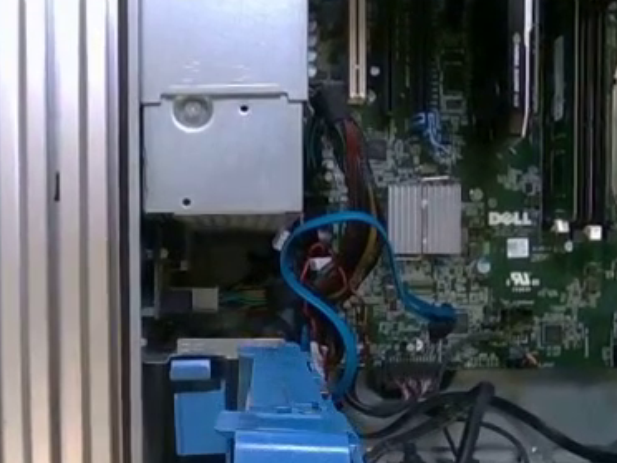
What's the z-distance of the surface at [189, 369] from the camera in inches? -> 10 inches.
Please compare the surface at [128, 457] and the surface at [17, 455] and say which is nearer to the camera. -> The surface at [128, 457].
I'd like to know which is nearer the camera: the surface at [242, 168] or the surface at [382, 131]. -> The surface at [242, 168].
Checking: how far is the surface at [413, 327] from my camera right now in inches? -> 16 inches.
how about the surface at [529, 156], is it farther than 40 inches from the camera
(yes/no) -> No.
The surface at [529, 156] from the surface at [189, 369], distance in inches? -> 10 inches.
